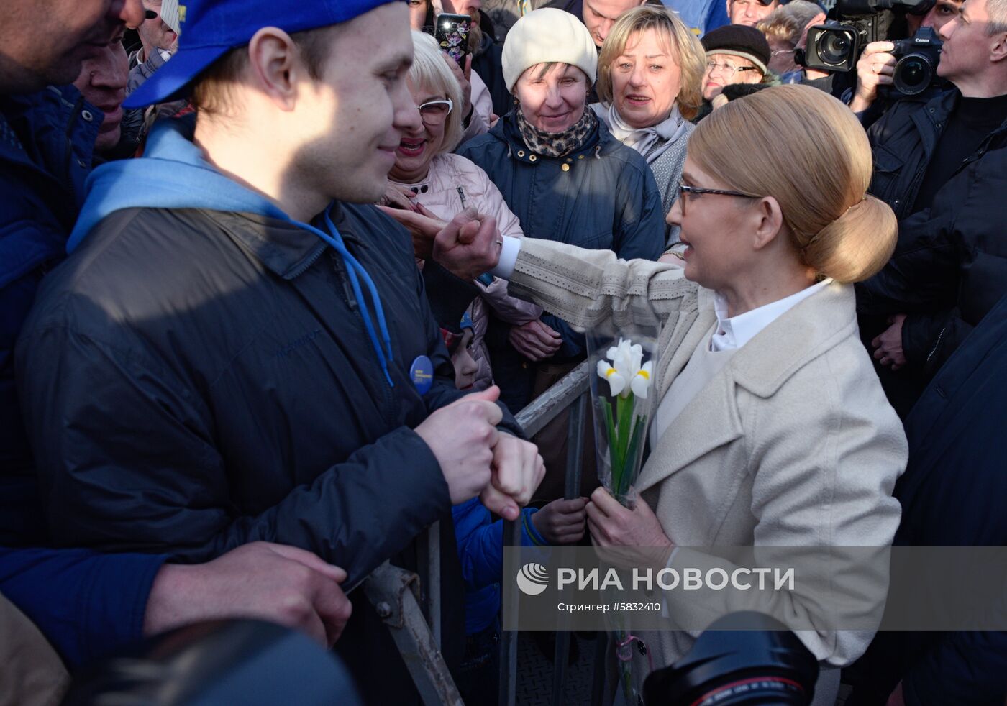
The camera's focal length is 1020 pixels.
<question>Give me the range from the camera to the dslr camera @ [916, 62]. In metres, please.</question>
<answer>2.328 metres</answer>
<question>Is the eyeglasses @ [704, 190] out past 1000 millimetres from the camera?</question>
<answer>Yes</answer>
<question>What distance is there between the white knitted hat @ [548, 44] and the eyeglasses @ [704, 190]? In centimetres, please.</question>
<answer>76.8 centimetres</answer>
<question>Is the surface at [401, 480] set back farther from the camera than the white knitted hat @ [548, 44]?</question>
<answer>No</answer>
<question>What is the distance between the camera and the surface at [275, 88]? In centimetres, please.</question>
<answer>125.7 centimetres</answer>
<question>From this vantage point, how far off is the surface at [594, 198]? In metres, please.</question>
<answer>2.135 metres</answer>
